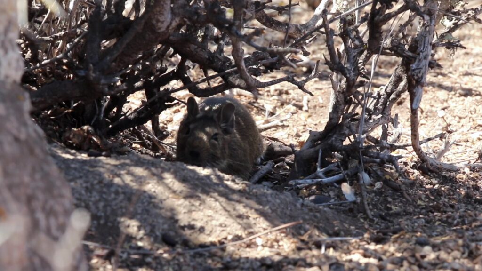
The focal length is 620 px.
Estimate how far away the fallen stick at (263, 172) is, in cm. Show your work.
Edges: (250, 182), (273, 162)
Physical span ≈ 31.7 cm
Span in pixels = √((273 - 250)² + (182 - 162)²) = 30 px
Distance from the camera = focal length · physical span / span in pixels = 620 · 31.7 / 30 = 655.1 cm
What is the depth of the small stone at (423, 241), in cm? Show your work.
Edges: (416, 238), (429, 244)
Physical span ≈ 9.6 cm
Span in pixels = √((429 - 416)² + (244 - 238)²) = 14 px
Distance from the camera = focal length · physical span / span in pixels = 620 · 9.6 / 14 = 425.1 cm
